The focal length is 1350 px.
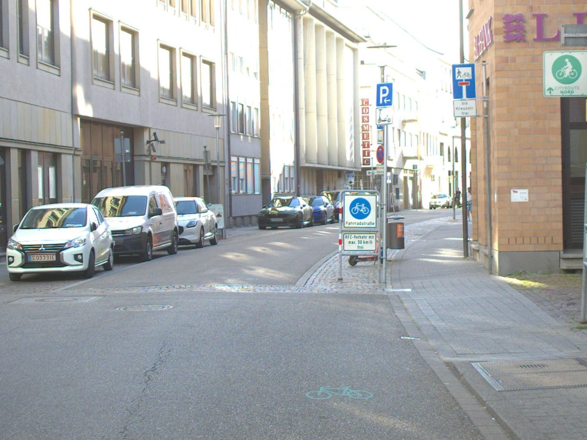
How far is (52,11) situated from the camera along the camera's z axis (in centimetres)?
3628

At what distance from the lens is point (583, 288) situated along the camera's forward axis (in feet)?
68.3

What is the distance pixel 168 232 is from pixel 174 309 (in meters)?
14.6

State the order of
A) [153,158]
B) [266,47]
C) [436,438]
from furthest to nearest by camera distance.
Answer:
1. [266,47]
2. [153,158]
3. [436,438]

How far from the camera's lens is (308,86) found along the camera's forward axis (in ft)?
246

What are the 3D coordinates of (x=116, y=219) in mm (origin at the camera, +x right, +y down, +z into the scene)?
(-3792, -14, 28954)

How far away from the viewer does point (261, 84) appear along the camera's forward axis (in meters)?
63.4

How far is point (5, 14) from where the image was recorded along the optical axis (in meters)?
32.7

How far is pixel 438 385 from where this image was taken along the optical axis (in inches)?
431

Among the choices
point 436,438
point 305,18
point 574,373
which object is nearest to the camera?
point 436,438

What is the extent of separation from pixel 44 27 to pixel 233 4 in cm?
2393

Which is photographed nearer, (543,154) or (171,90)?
(543,154)

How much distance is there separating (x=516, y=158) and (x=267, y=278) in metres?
4.90

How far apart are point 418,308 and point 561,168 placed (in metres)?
6.26

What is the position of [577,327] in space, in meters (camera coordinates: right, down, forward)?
(3.19, 1.20, 15.27)

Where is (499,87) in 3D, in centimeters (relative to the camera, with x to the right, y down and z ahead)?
(366, -234, 2419)

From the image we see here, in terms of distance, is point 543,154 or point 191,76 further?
point 191,76

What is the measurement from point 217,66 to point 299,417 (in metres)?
47.3

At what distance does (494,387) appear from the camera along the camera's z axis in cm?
1058

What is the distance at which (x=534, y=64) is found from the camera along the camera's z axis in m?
23.6

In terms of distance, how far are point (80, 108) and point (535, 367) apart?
28721mm

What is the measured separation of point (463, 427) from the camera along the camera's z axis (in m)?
8.90

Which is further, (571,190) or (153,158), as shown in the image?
(153,158)
